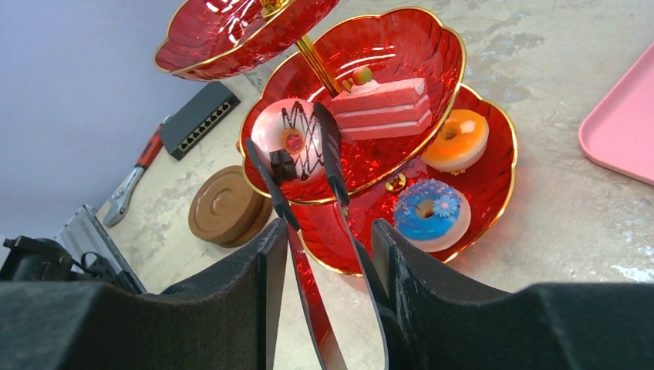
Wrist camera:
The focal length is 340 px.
Locate the orange pastry in 3D relative to the camera. Output x, y, z in cm, where the axes are x right, y up, z backward. (10.2, 3.3, -27.9)
